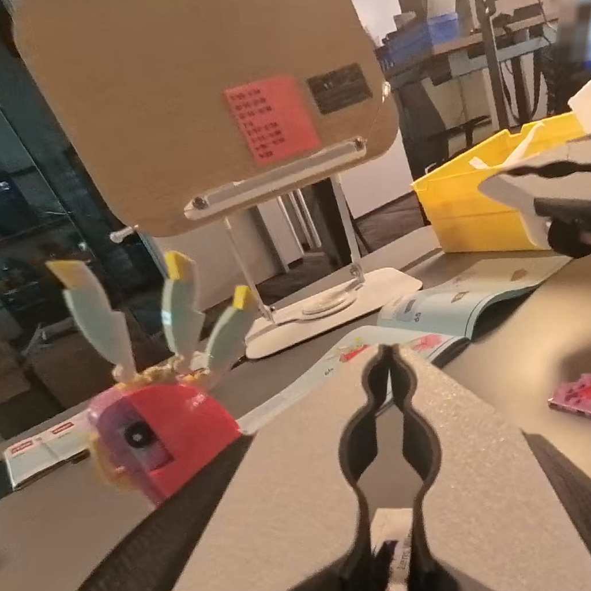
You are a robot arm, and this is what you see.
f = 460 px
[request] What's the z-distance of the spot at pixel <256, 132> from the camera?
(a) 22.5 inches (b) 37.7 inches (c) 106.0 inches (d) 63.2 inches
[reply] (a)
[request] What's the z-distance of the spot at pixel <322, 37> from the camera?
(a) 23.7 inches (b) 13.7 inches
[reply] (a)
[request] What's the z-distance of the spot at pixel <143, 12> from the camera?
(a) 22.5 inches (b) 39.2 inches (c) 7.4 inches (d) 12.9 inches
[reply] (a)
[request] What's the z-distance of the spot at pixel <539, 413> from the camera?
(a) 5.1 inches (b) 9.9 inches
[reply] (b)
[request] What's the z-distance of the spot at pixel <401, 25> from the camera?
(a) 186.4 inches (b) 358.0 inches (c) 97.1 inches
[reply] (c)
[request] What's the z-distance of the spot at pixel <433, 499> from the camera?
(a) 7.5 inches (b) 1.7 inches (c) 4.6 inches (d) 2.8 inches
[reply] (d)
